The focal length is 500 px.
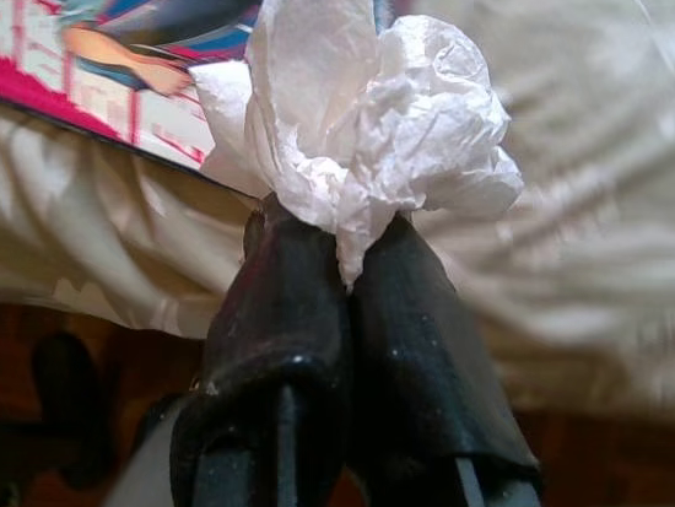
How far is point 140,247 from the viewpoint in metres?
0.26

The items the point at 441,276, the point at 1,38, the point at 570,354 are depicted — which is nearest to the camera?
the point at 441,276

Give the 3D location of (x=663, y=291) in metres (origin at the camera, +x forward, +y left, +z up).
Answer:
(0.279, -0.179, -0.021)

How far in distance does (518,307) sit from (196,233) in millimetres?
177

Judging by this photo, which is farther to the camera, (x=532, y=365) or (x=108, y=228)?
(x=532, y=365)

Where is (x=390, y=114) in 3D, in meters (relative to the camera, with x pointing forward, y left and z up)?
(0.067, -0.007, 0.019)

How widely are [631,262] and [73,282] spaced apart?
1.015 ft

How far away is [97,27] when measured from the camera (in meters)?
0.23

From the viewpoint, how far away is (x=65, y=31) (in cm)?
23.0

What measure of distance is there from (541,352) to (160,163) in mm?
235

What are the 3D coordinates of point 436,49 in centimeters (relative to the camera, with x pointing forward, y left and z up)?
(8.0, -1.6, 3.3)

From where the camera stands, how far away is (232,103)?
0.285ft

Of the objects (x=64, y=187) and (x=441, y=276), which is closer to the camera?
(x=441, y=276)

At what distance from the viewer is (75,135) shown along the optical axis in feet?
0.78

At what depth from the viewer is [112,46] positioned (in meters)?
0.23

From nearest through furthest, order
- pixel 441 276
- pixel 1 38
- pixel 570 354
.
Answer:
1. pixel 441 276
2. pixel 1 38
3. pixel 570 354

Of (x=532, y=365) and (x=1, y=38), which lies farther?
(x=532, y=365)

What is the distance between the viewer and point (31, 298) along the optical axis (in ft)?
0.95

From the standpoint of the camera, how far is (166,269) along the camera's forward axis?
10.27 inches

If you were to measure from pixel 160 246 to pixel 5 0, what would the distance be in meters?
0.14

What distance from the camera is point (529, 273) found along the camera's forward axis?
268mm

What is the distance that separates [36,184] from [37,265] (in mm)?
53

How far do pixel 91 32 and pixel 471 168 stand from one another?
0.757ft
